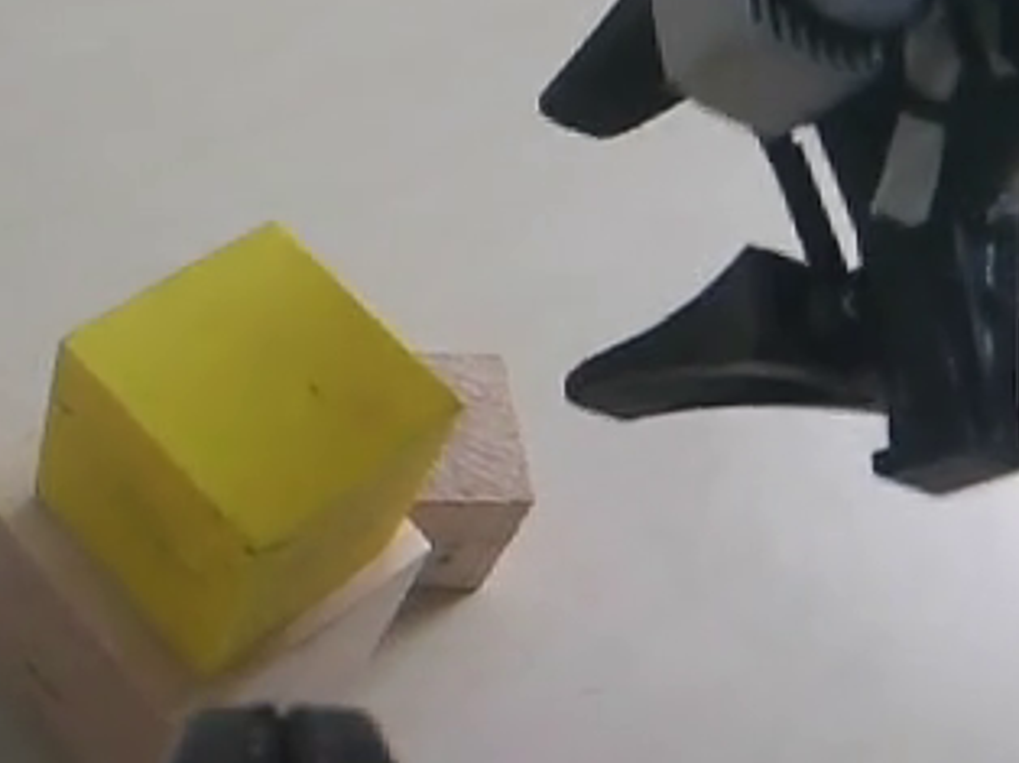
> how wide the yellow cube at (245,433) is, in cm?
Somewhere near 8.0 cm.
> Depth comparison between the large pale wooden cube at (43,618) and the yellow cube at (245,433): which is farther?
That would be the large pale wooden cube.
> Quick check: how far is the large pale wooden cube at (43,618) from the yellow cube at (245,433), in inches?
3.4 in or so.
